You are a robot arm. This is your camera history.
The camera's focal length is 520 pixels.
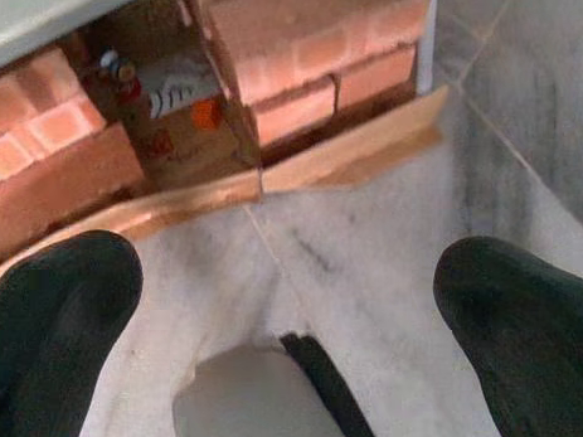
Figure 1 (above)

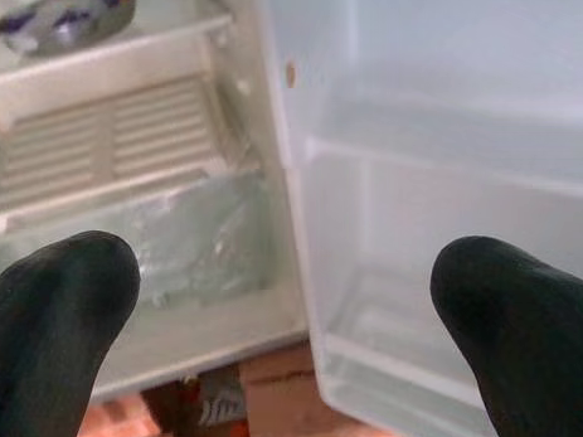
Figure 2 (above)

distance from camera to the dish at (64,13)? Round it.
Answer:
50 cm
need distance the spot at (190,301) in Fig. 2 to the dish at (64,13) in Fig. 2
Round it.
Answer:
41 cm
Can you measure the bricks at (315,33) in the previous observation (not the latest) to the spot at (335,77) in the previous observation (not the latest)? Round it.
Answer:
7 cm
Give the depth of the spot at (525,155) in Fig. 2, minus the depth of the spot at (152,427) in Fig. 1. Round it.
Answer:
-21 cm
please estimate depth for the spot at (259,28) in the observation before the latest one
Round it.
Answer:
48 cm
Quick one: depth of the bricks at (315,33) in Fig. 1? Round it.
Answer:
48 cm
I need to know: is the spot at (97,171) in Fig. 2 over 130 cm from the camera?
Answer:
nope
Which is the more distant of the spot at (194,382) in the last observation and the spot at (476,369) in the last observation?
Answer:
the spot at (194,382) in the last observation
